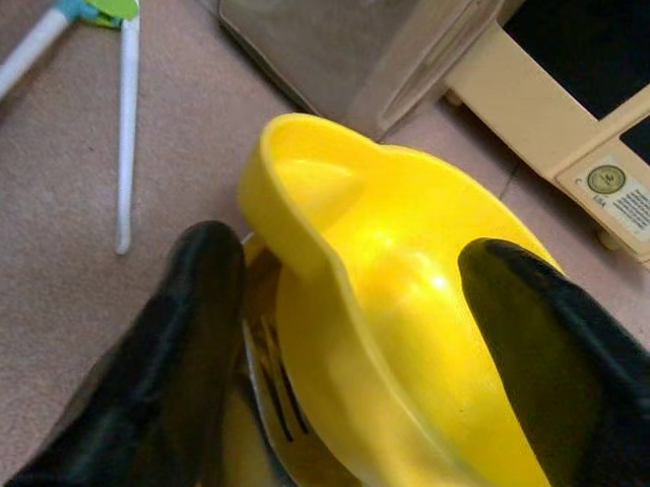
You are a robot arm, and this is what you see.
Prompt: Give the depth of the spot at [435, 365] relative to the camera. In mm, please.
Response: 148 mm.

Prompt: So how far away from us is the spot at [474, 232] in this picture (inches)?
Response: 6.3 in.

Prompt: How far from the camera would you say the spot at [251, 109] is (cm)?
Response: 19.6 cm.

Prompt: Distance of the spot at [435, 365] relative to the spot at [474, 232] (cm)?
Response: 5.3 cm.

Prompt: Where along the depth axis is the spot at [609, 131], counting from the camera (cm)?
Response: 22.7 cm.

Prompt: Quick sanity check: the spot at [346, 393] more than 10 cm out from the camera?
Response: No.

